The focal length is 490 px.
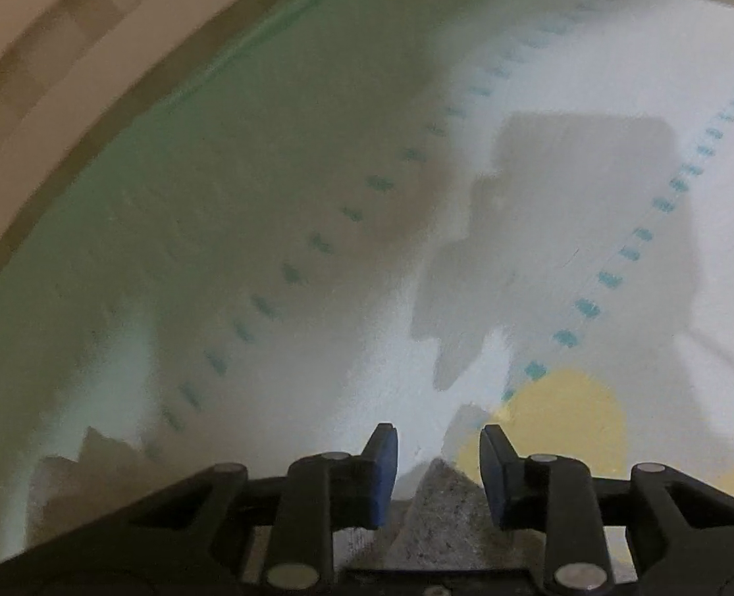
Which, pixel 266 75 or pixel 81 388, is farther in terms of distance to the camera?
pixel 266 75

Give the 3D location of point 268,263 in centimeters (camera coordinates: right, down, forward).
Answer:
(-5.2, -1.8, 25.5)

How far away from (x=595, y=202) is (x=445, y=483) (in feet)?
0.431

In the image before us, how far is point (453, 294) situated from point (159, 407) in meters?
0.161

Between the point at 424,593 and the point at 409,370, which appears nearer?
the point at 424,593

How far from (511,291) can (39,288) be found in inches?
16.41

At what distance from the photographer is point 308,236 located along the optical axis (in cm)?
25.2

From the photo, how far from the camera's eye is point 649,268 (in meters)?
0.167

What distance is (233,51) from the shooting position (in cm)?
44.8

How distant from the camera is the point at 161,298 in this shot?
0.923ft

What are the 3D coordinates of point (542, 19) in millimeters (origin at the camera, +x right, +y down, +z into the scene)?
(110, -191, 279)

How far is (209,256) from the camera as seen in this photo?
11.06 inches

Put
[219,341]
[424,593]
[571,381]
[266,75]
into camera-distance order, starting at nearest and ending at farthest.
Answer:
[424,593] → [571,381] → [219,341] → [266,75]

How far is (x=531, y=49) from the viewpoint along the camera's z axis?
0.264m

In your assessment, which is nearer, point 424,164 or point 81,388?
point 424,164

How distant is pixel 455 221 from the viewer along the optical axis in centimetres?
21.8

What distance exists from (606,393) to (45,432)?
1.119 feet

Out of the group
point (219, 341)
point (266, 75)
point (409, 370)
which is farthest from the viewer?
point (266, 75)

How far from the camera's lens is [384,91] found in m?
0.296

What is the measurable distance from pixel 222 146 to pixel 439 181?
7.51 inches

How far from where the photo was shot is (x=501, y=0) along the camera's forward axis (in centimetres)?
31.1

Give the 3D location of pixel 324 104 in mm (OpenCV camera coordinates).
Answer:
(-31, -131, 316)

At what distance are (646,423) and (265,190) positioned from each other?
0.240m
